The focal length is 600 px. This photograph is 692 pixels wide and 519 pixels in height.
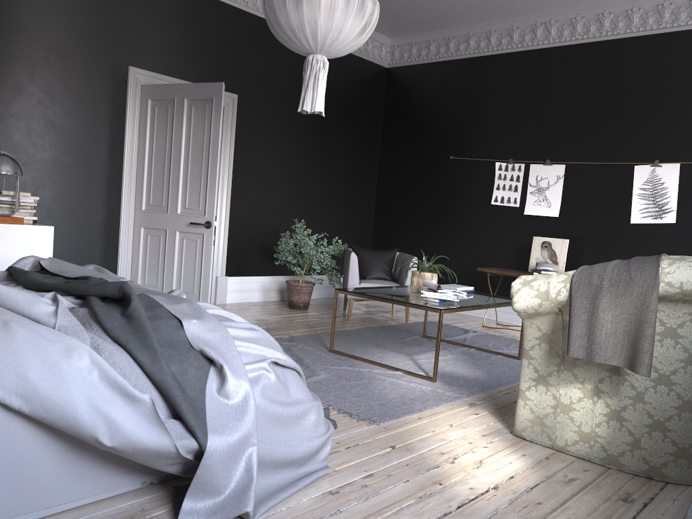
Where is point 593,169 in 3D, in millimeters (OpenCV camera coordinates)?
(2957, -1212, 7155)

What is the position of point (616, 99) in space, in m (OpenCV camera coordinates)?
(3.15, -2.01, 6.98)

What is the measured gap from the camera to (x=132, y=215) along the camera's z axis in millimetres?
6390

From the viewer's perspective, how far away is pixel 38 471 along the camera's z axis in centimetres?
212

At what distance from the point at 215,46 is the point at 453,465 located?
5.66 metres

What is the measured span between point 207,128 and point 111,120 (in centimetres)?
103

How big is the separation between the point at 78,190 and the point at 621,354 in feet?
16.9

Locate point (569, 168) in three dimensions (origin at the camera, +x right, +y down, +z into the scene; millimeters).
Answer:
(2738, -1261, 7346)

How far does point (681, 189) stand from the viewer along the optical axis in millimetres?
6535

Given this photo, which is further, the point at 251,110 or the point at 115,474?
the point at 251,110

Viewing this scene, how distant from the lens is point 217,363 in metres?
2.45

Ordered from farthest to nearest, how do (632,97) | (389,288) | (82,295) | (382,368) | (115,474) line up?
(632,97) > (389,288) > (382,368) > (82,295) > (115,474)

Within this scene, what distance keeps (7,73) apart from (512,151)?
577cm

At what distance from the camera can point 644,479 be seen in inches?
118

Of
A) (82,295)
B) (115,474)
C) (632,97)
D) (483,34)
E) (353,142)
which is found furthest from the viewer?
(353,142)

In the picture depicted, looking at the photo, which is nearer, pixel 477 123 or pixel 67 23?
pixel 67 23

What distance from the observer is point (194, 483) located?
87.9 inches

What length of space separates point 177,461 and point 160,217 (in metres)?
4.36

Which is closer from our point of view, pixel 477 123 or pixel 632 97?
pixel 632 97

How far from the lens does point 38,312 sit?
225 centimetres

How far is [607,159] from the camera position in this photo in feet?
23.1

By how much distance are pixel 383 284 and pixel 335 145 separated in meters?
2.60

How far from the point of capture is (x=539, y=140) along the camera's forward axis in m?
7.60
